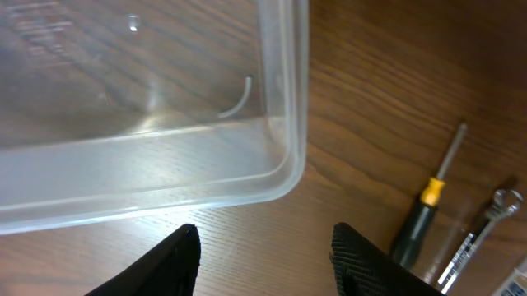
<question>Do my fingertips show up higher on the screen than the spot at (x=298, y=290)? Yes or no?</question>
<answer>yes</answer>
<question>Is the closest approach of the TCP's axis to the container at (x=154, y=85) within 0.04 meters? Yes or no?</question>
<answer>no</answer>
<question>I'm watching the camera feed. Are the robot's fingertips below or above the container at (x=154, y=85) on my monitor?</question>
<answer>below</answer>
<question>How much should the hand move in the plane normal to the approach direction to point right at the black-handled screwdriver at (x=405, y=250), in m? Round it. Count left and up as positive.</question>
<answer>[-0.13, -0.12]</answer>
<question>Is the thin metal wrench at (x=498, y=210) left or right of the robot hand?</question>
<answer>right</answer>
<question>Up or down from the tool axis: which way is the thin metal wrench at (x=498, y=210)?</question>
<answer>down</answer>
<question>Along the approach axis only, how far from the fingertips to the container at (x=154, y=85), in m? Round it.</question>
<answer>0.13</answer>
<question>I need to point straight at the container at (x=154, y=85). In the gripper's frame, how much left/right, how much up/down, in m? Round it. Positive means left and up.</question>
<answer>[0.08, 0.03]</answer>
